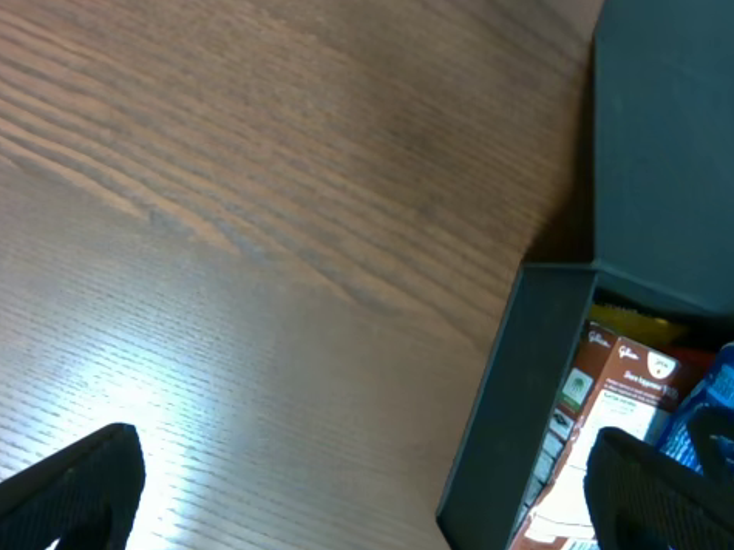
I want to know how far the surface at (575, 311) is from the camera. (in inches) The depth is 10.3 inches.
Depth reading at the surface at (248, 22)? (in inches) Depth: 11.9 inches.
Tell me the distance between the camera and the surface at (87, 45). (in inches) I'd say 11.4 inches.
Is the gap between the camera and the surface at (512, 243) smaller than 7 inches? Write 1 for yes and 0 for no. 0
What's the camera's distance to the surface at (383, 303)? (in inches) Looks like 12.7 inches.
